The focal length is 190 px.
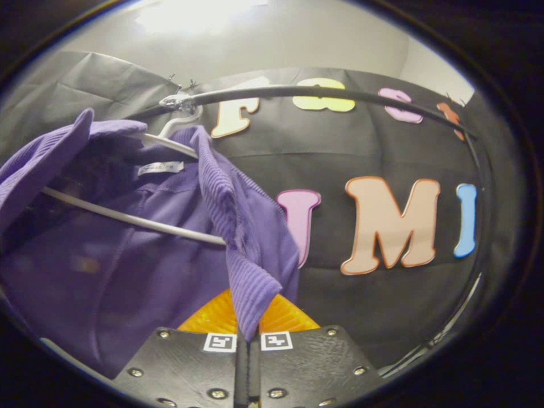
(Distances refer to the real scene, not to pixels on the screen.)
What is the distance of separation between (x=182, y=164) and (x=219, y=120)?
1.848 feet

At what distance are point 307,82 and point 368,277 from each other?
830 mm

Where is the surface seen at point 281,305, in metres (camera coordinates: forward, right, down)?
(0.100, 0.009, 0.073)

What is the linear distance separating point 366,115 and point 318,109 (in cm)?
17.6

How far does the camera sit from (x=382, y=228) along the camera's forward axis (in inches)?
16.55

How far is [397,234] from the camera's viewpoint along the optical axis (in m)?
0.411

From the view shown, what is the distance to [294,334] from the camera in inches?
2.51

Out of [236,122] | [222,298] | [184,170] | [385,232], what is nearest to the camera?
[222,298]

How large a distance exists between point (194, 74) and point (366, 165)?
1.147 meters

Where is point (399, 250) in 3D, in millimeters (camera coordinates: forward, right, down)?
(407, 370, 142)

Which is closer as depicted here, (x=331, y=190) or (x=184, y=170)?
(x=184, y=170)

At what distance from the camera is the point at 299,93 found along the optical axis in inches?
6.97

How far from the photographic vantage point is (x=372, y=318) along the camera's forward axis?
1.252ft

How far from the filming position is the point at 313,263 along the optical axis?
0.455 metres

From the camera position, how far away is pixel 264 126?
57.2 cm

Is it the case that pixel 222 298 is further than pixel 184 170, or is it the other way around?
pixel 184 170

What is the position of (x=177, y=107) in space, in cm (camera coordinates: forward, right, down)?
(17.3, -11.2, -13.8)

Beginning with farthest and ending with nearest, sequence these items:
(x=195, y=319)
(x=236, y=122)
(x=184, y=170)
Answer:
(x=236, y=122), (x=184, y=170), (x=195, y=319)

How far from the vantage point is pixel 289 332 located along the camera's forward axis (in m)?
0.065

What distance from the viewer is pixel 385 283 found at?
402 mm

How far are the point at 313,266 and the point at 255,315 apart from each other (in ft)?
1.352

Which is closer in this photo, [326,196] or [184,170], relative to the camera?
[184,170]

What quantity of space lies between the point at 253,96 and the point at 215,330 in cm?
25.0
